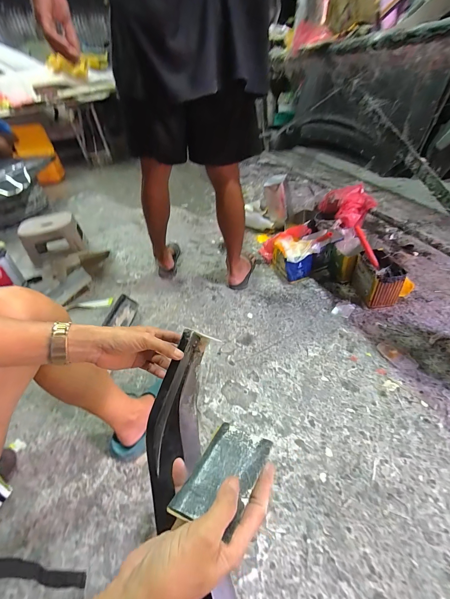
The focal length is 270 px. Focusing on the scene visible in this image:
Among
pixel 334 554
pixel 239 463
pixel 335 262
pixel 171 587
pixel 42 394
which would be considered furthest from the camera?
pixel 335 262

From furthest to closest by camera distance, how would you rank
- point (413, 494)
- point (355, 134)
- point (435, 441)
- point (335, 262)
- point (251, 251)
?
point (355, 134) → point (251, 251) → point (335, 262) → point (435, 441) → point (413, 494)

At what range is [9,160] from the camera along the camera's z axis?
213.0 cm

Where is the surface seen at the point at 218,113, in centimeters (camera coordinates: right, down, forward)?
(-1.8, -55.3, 81.4)

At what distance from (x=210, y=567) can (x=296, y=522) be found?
1.475 ft

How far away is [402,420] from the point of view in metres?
0.67

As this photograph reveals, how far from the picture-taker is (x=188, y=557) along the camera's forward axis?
202mm

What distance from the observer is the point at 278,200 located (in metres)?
1.42

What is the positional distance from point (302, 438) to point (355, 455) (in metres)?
0.12

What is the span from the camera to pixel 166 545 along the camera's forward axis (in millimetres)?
210

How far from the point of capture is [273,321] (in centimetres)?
97.7

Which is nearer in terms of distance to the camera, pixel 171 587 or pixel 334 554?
pixel 171 587

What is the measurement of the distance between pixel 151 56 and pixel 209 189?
1360 millimetres

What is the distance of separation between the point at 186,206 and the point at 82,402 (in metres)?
1.59

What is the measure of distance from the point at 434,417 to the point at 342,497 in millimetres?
318

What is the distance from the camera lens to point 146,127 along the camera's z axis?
0.81 meters

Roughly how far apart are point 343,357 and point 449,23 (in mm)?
771

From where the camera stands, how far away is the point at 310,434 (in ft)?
2.21

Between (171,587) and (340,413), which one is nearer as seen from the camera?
(171,587)

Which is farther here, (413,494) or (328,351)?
(328,351)

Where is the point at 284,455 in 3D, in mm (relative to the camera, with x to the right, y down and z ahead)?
(139, 368, 642)

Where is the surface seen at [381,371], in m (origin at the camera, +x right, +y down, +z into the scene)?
(0.451, 0.208, 0.785)

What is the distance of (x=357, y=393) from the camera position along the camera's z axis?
742 mm
